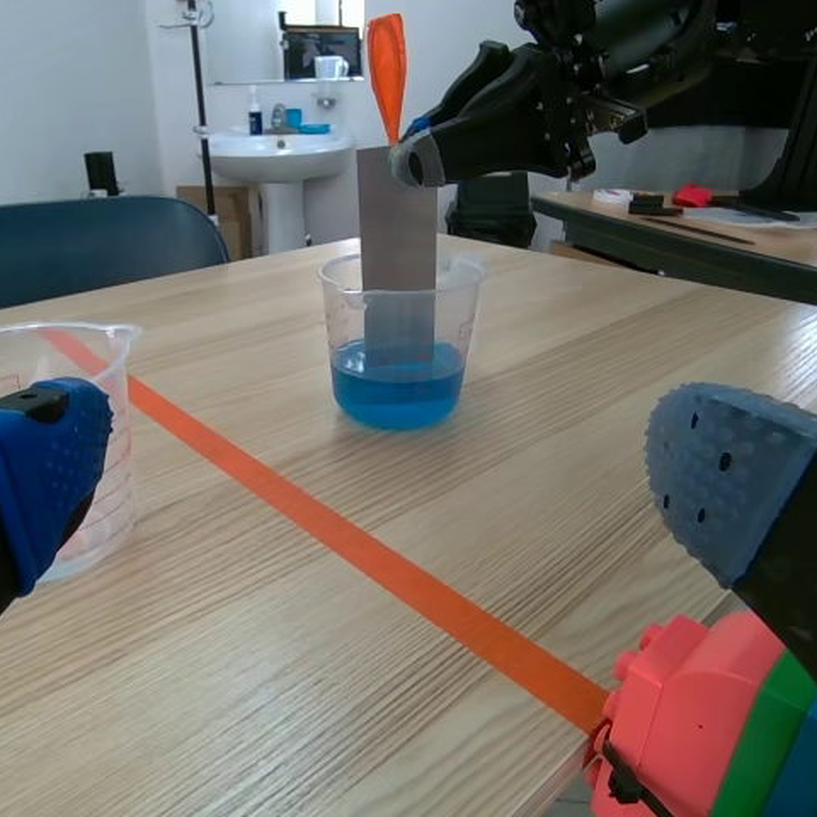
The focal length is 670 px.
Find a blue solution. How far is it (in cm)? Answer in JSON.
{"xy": [402, 390], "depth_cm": 37.0}
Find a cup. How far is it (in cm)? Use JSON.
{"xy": [399, 344], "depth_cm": 35.5}
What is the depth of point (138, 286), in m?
0.683
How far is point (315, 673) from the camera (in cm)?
23.1
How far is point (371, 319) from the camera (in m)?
0.348
